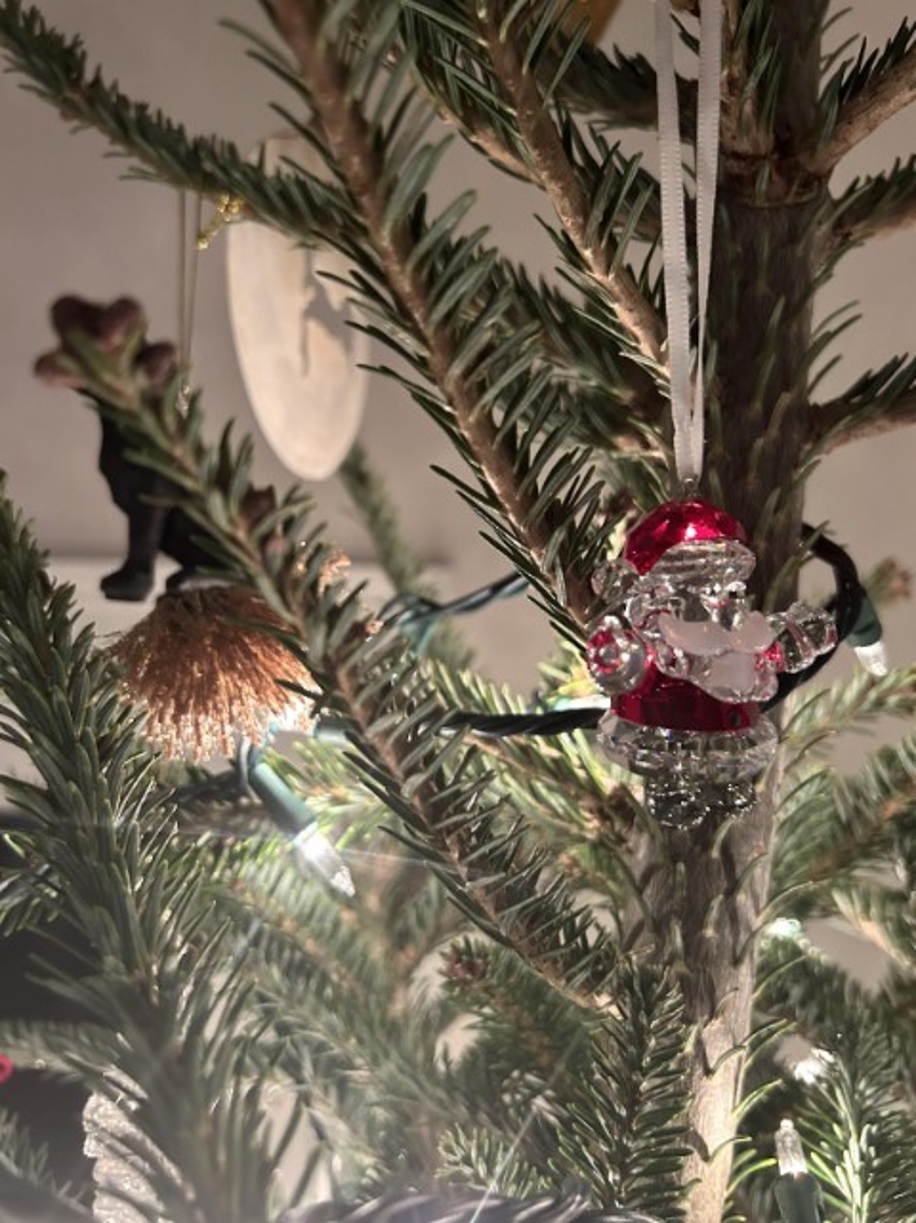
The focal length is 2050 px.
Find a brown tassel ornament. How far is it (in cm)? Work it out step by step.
Location: (212, 672)
Edge pixels: (124, 636), (312, 716)
Size in the image = √((312 - 124)² + (716 - 636)²) = 204 px
True size ≈ 4.2 cm
Distance from the camera = focal length · true size / size in the image = 2050 · 4.2 / 204 = 42.2 cm
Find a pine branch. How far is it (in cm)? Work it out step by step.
Location: (386, 712)
Edge pixels: (163, 403), (598, 1004)
Size in the image = √((598 - 163)² + (1004 - 403)²) = 742 px
True size ≈ 13.0 cm
Distance from the camera = focal length · true size / size in the image = 2050 · 13.0 / 742 = 35.9 cm
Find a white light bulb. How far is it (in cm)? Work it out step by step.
Location: (323, 859)
Edge pixels: (298, 832), (353, 895)
Size in the image = √((353 - 298)² + (895 - 832)²) = 84 px
True size ≈ 1.5 cm
Distance from the camera = focal length · true size / size in the image = 2050 · 1.5 / 84 = 36.6 cm
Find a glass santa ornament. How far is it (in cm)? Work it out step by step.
Location: (693, 663)
Edge pixels: (686, 502), (697, 823)
Size in the image = √((697 - 686)² + (823 - 502)²) = 321 px
True size ≈ 6.1 cm
Distance from the camera = focal length · true size / size in the image = 2050 · 6.1 / 321 = 39.0 cm
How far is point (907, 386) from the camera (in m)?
0.437
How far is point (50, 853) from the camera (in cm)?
32.8
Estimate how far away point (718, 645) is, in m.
0.387
